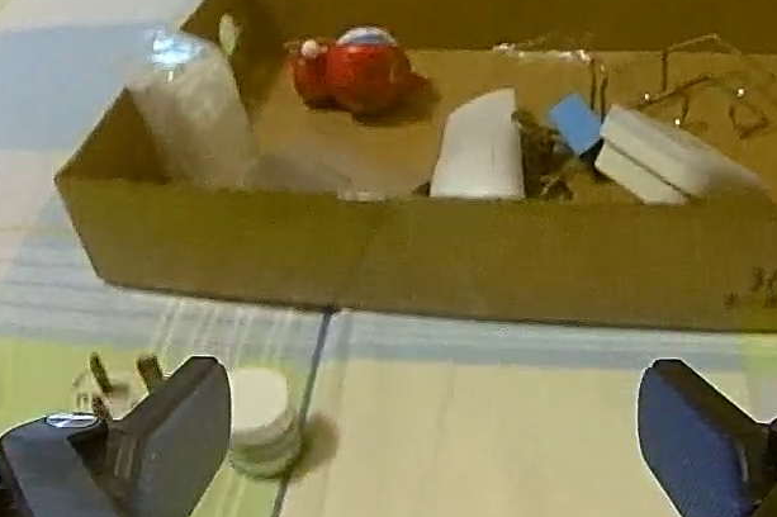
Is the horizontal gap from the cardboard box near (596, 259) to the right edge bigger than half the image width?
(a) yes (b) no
b
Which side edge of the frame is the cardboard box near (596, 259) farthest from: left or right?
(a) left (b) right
a
